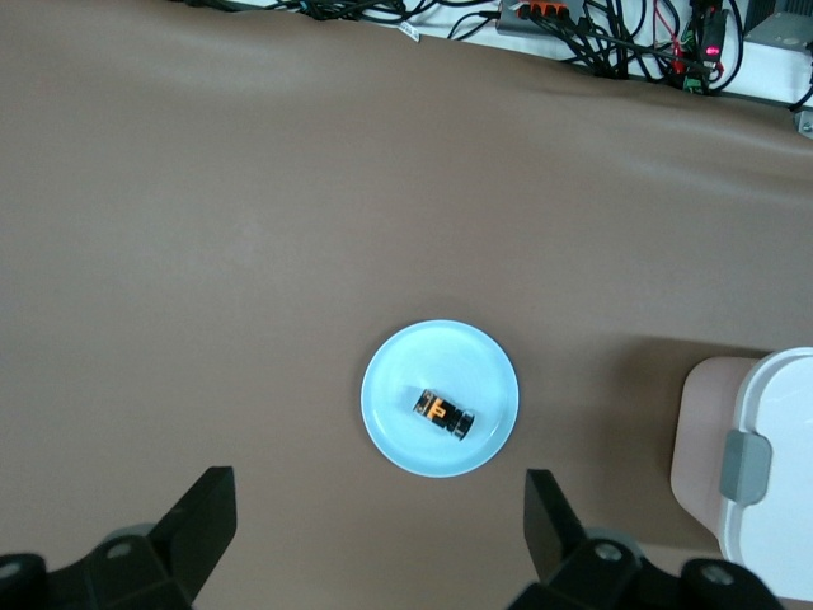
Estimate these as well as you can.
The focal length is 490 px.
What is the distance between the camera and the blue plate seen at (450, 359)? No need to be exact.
Depth: 59 cm.

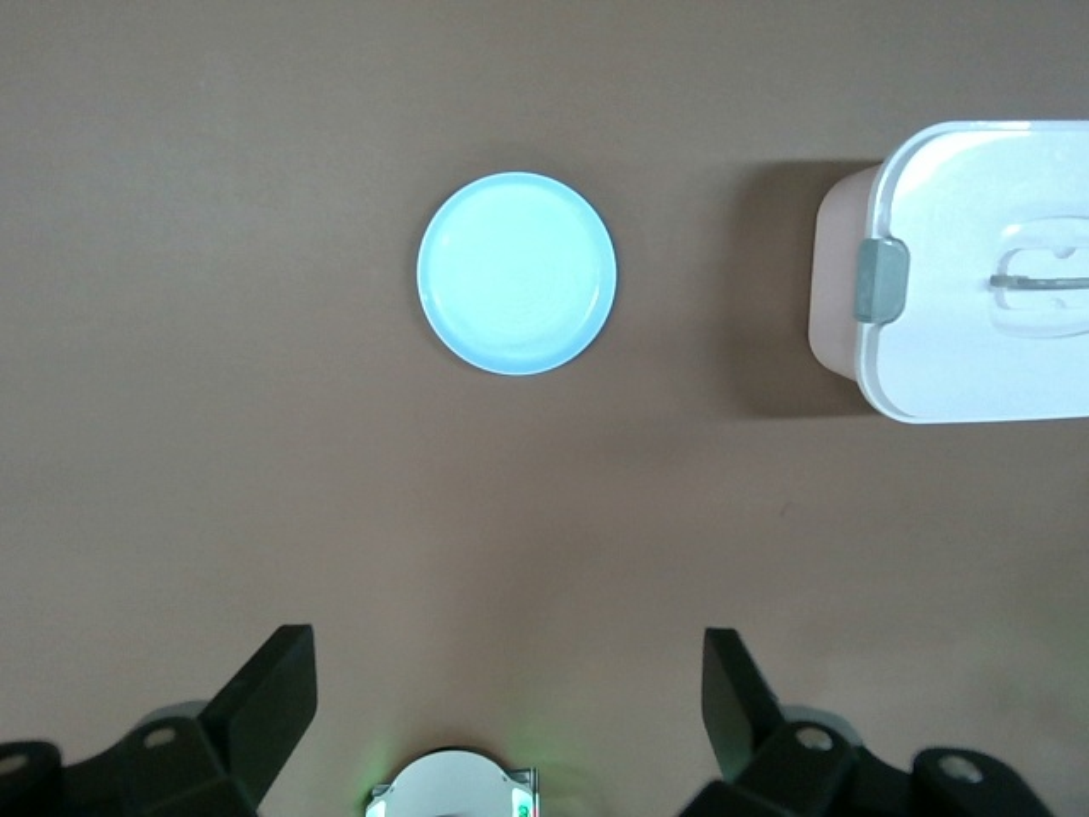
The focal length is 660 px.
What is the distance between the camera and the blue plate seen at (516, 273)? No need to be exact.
Depth: 63 cm.

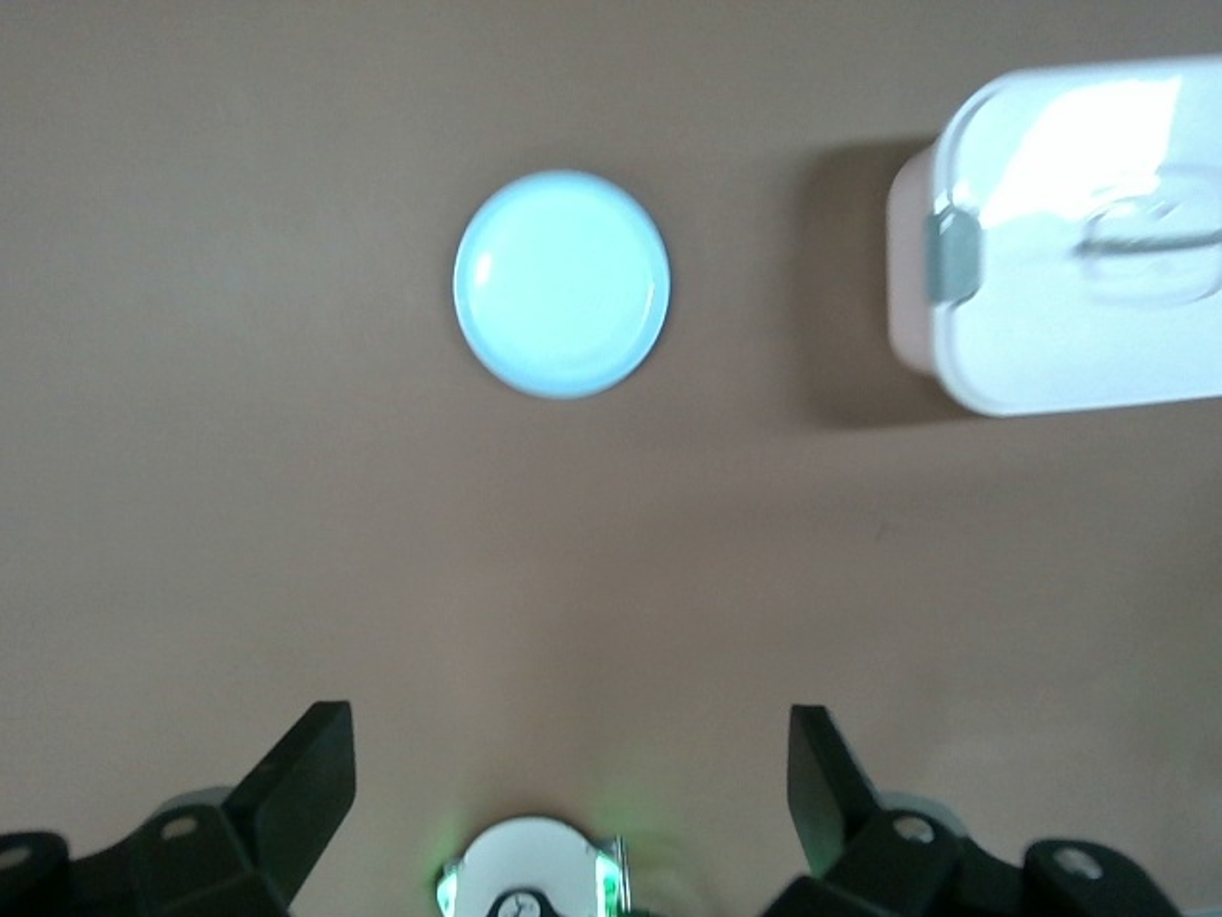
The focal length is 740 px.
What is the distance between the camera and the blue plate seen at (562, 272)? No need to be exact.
Depth: 65 cm.

